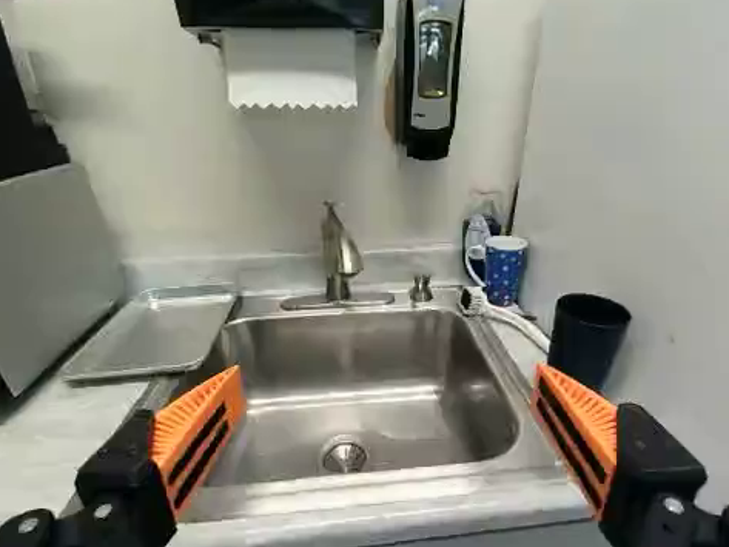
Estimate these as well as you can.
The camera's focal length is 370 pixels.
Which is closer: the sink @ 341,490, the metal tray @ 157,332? the sink
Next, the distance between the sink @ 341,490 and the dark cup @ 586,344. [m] 0.358 m
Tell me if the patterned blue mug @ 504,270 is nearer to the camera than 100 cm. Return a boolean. true
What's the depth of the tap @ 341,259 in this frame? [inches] 24.3 in
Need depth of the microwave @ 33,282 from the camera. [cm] 61.7 cm
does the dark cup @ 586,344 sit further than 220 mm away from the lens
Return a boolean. true
